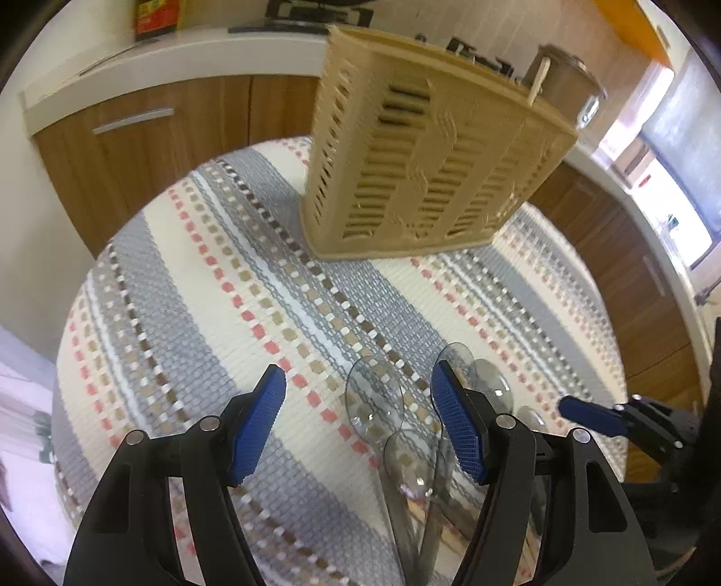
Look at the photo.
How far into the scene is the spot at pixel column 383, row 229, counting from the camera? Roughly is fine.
Roughly 18 centimeters.

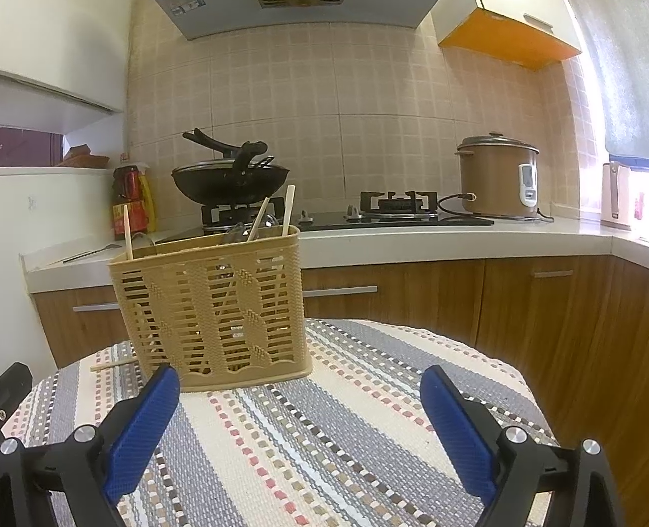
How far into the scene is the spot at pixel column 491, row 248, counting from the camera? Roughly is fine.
Roughly 52 centimeters.

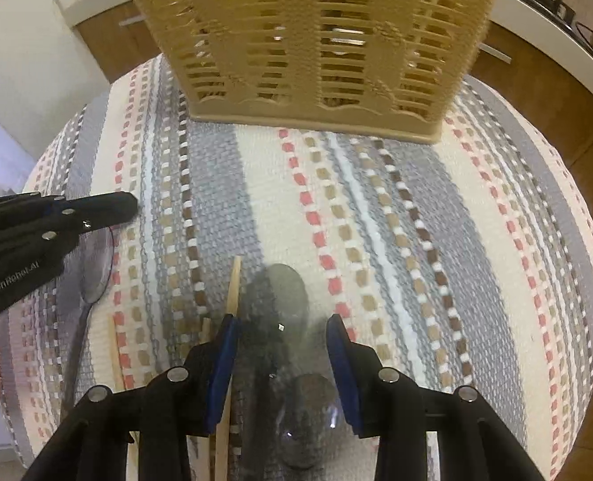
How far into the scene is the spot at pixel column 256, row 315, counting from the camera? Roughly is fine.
Roughly 13 centimeters.

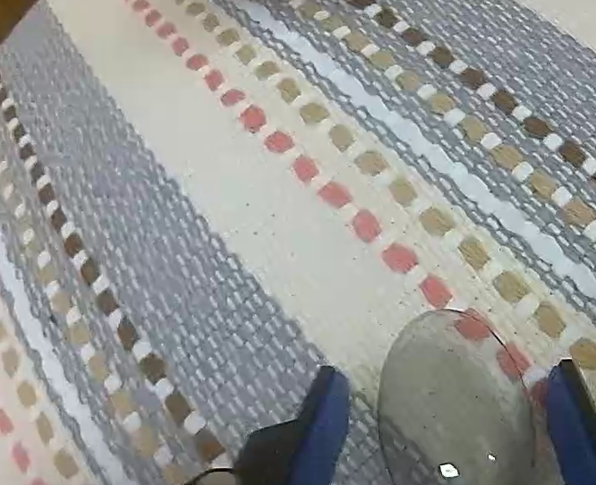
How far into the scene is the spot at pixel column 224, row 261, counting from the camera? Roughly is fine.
Roughly 15 centimeters.

